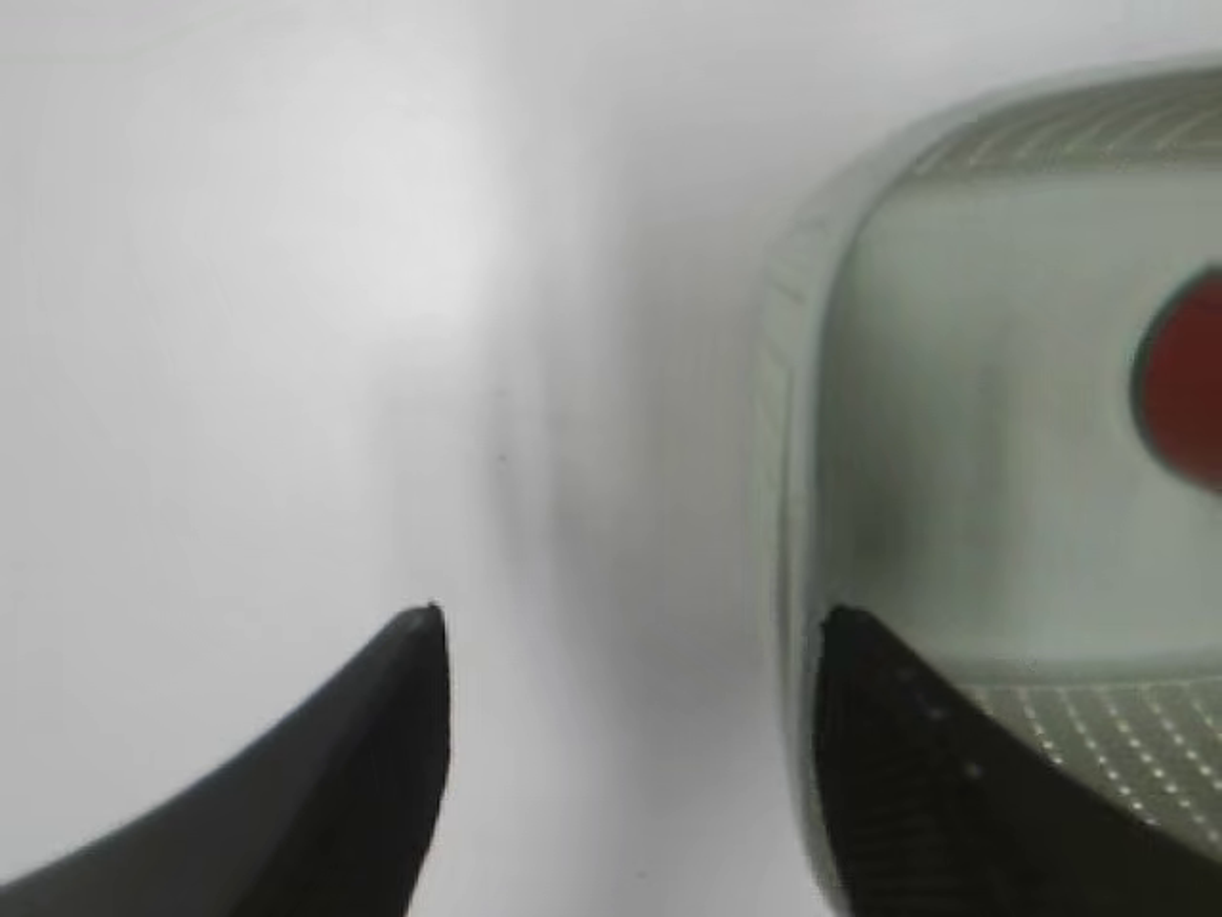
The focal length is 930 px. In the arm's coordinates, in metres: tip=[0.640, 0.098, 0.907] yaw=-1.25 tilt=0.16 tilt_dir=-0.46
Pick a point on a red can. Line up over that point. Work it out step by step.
Red can: pixel (1188, 384)
Where the gripper would land: (571, 441)
Gap right in the picture ≈ 0.143 m
Gap up in the picture ≈ 0.020 m
Picture right, in the arm's axes = (cos(yaw), sin(yaw)) = (cos(-1.25), sin(-1.25)) = (0.315, -0.949)
Picture up, in the arm's axes = (-sin(yaw), cos(yaw)) = (0.949, 0.315)
Move = gap right × picture right + gap up × picture up = 0.143 × (0.315, -0.949) + 0.020 × (0.949, 0.315) = (0.064, -0.129) m
New position = tip + move = (0.640, 0.098) + (0.064, -0.129) = (0.704, -0.031) m
Distance to move = √(0.064² + (-0.129)²) = 0.144 m
Lined up to begin with (within 0.02 m)? 0.144 ≥ 0.02, so no
